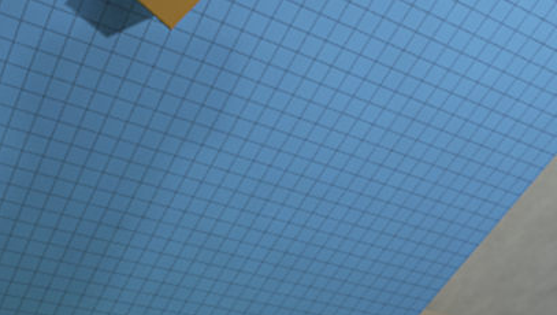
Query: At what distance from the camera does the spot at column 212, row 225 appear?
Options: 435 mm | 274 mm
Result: 435 mm
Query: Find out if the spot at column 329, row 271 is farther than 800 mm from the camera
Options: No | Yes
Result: No
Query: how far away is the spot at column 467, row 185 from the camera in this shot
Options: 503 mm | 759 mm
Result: 503 mm
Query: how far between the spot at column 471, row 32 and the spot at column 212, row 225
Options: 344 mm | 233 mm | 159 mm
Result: 233 mm
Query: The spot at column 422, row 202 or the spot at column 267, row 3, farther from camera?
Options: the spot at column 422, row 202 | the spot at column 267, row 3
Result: the spot at column 422, row 202
